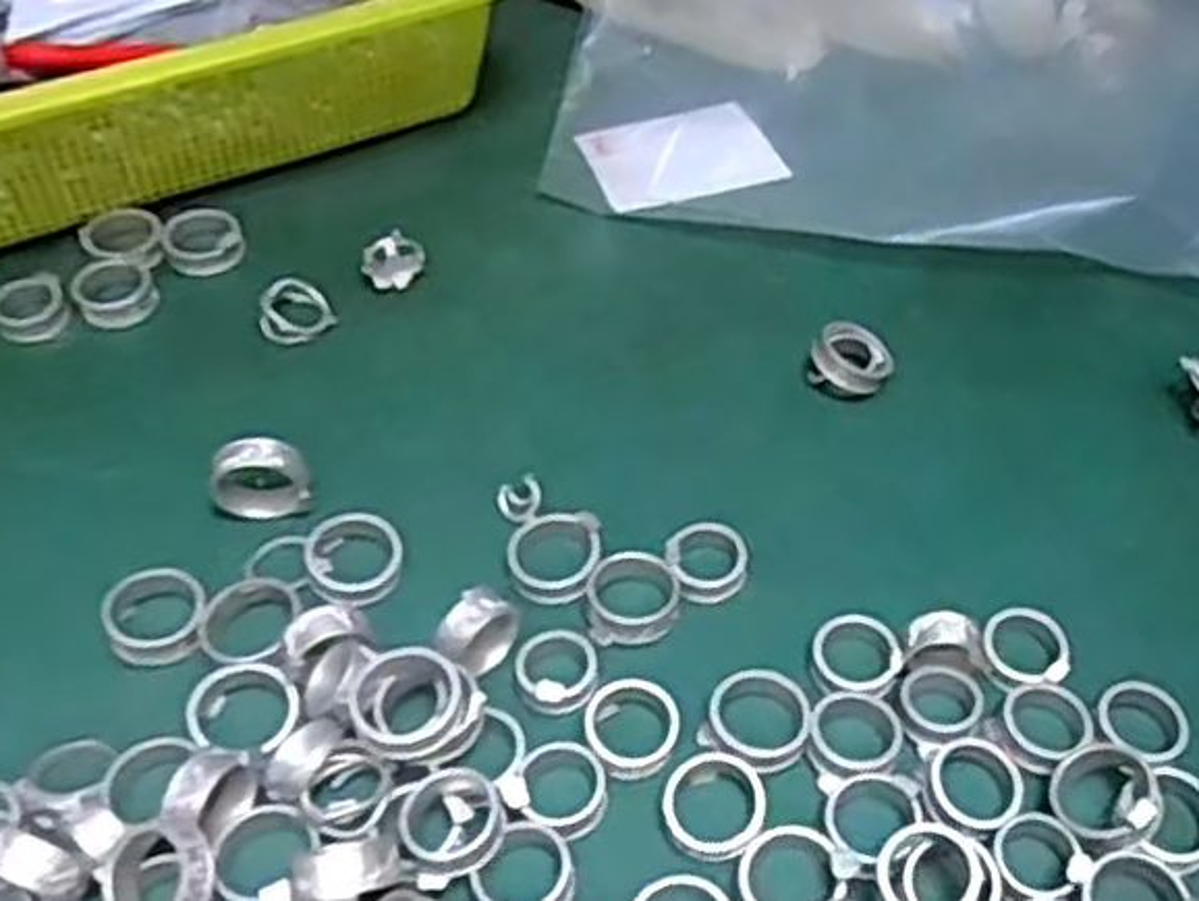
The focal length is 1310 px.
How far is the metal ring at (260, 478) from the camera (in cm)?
38.6
